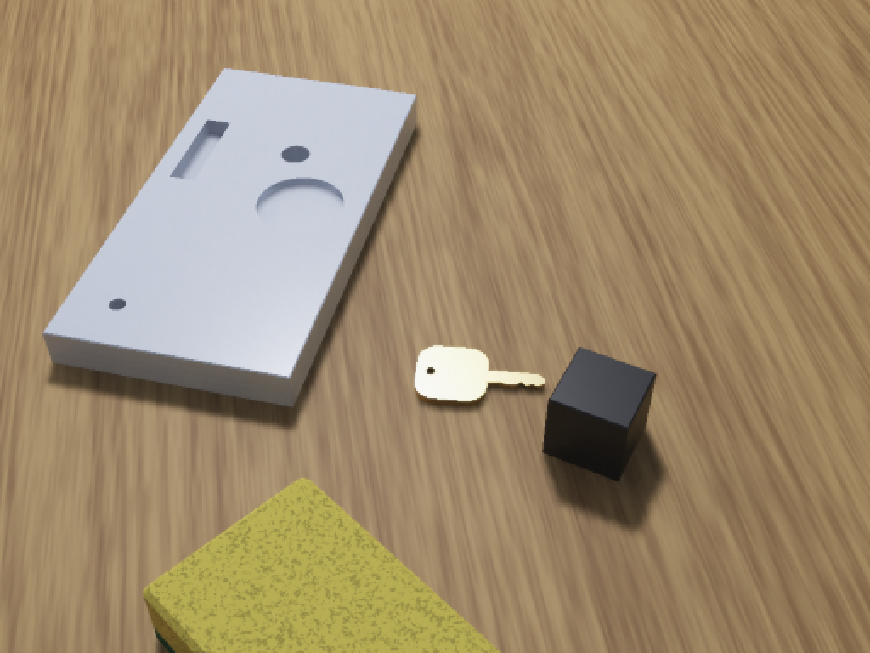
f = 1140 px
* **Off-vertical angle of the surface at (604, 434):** 0 degrees
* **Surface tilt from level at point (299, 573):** 0 degrees
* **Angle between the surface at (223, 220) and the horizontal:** 0 degrees
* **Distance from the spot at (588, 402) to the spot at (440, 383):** 6.6 centimetres
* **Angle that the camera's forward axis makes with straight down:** 46 degrees
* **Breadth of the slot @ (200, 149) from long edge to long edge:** 1.2 centimetres
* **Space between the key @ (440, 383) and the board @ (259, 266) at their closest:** 4.1 centimetres
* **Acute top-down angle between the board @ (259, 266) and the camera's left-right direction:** 77 degrees
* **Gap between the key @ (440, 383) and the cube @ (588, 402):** 1.2 centimetres
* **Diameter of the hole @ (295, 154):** 1.3 centimetres
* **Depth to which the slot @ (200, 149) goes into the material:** 0.7 centimetres
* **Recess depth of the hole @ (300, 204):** 0.4 centimetres
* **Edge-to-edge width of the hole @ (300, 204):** 3.8 centimetres
